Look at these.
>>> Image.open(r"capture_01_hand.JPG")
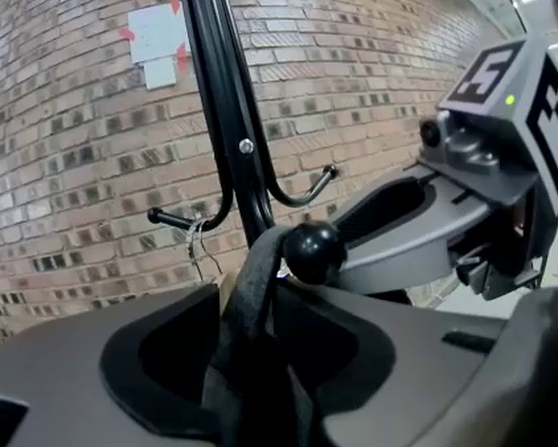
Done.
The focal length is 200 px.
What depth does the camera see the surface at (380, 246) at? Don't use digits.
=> Ten centimetres
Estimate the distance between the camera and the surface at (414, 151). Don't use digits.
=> Seventy-six centimetres
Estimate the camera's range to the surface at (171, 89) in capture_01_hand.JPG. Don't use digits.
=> Forty-one centimetres
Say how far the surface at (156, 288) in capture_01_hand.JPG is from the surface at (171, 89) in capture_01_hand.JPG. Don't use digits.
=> Fifty-nine centimetres
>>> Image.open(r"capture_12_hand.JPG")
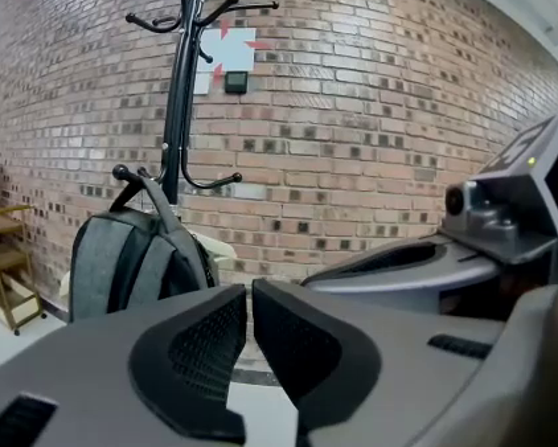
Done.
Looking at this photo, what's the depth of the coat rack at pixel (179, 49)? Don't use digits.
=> Twenty-six centimetres
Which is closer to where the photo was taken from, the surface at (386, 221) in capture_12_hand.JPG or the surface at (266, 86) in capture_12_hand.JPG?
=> The surface at (266, 86) in capture_12_hand.JPG
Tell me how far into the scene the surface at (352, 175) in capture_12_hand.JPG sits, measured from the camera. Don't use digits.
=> Seventy-one centimetres
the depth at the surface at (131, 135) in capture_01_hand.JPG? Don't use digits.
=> Forty-one centimetres
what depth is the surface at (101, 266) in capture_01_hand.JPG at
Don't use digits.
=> Forty-six centimetres
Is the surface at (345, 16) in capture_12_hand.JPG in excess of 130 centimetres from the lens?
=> Nope
